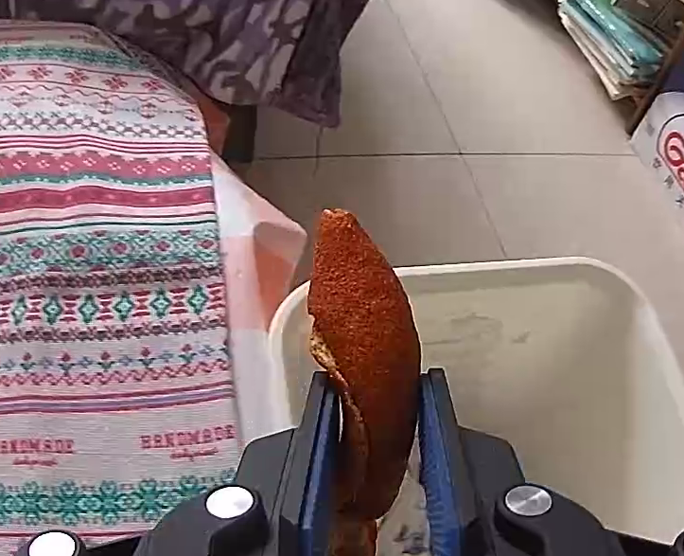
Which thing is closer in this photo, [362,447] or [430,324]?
[362,447]

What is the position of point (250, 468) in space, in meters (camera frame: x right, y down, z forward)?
(-0.015, 0.031, 0.092)

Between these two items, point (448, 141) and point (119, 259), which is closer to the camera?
point (119, 259)

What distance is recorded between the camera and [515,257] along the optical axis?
67.5 cm

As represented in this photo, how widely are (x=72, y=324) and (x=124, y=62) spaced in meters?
0.226

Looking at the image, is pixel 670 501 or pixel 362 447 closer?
pixel 362 447

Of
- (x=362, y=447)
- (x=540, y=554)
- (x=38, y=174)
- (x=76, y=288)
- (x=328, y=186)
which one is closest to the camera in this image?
(x=540, y=554)

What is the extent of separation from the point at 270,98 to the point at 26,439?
386mm

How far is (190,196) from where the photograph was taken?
0.311m

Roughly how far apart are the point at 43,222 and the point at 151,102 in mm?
131

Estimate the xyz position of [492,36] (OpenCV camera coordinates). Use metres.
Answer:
(0.267, -0.432, 0.959)

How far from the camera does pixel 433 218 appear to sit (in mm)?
689

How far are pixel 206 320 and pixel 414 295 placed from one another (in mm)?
113

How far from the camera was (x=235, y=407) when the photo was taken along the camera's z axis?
24.3cm

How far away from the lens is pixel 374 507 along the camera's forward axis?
0.116 metres

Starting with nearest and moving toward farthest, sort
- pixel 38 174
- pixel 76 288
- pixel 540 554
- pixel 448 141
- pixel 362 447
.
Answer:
pixel 540 554 → pixel 362 447 → pixel 76 288 → pixel 38 174 → pixel 448 141

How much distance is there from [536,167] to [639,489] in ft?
1.810

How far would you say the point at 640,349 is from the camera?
315 millimetres

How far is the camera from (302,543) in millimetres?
74

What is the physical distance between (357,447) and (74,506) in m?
0.163

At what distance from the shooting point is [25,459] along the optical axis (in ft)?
0.704

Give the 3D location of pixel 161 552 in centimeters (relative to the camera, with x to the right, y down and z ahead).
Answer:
(-2.4, 3.6, 6.8)

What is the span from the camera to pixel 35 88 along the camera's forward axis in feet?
1.118
